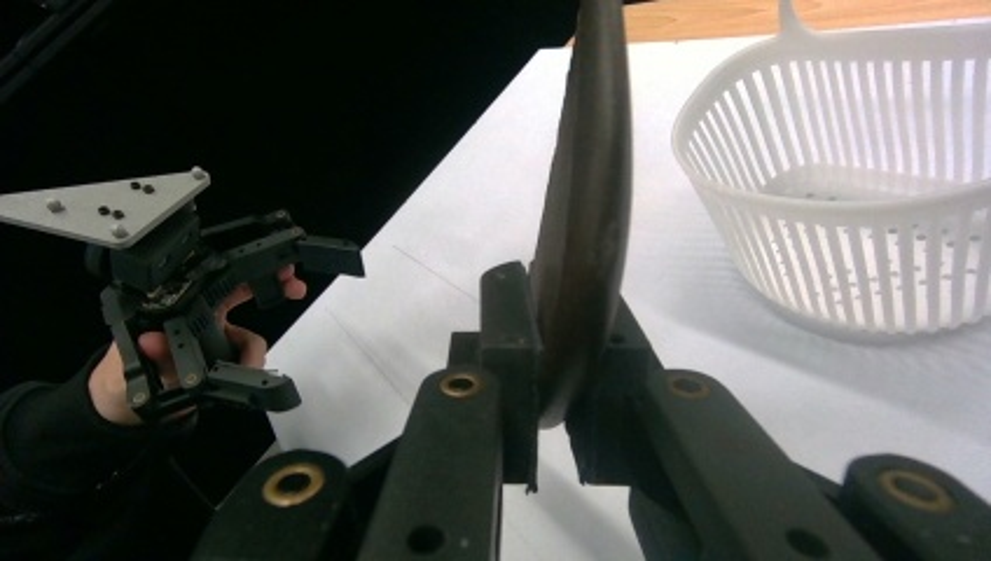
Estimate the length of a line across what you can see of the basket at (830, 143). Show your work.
True size ≈ 13.4 cm
Edge pixels: (832, 33), (832, 333)
Apparent size = 333 − 33 = 300 px
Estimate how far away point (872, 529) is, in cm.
5.2
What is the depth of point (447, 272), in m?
0.45
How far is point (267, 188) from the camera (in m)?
1.07
